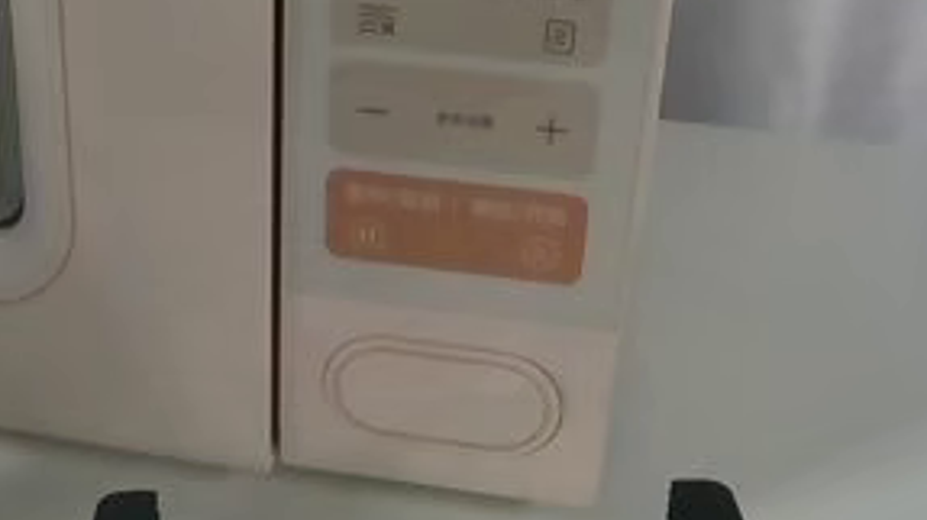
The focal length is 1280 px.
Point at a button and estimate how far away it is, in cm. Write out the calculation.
Pixel: (444, 395)
Edge pixels: (323, 378), (560, 412)
Apparent size = sqrt((560 - 323)^2 + (412 - 378)^2) = 239 px
Real size ≈ 5.7 cm
Distance from the camera = focal length * real size / apparent size = 1280 * 5.7 / 239 = 30.5 cm
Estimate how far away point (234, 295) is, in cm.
30.6
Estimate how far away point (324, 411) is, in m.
0.314
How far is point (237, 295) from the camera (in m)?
0.306
